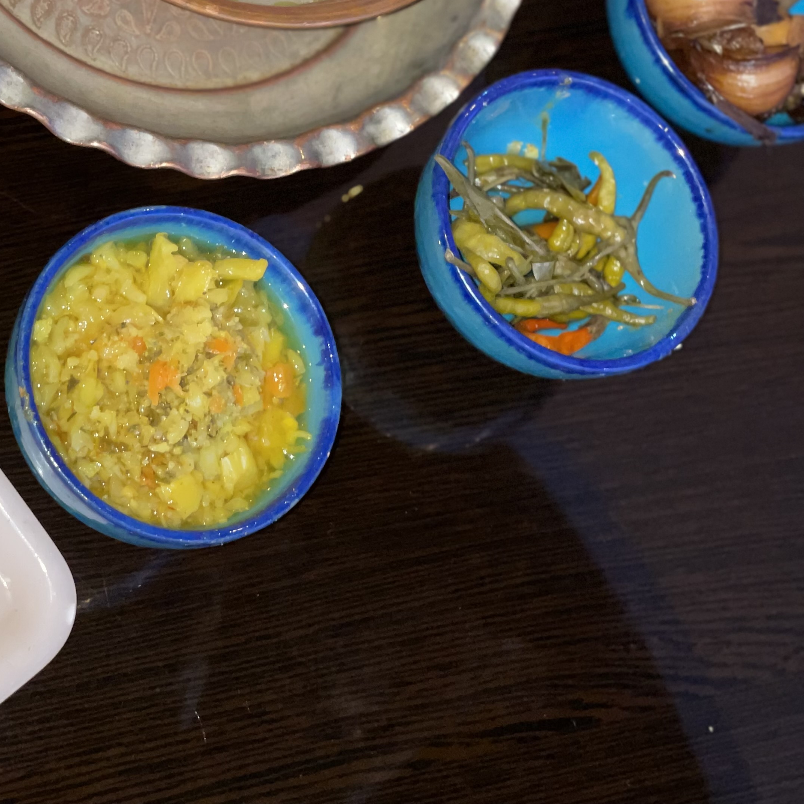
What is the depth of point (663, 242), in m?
0.791
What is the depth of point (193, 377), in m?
0.730
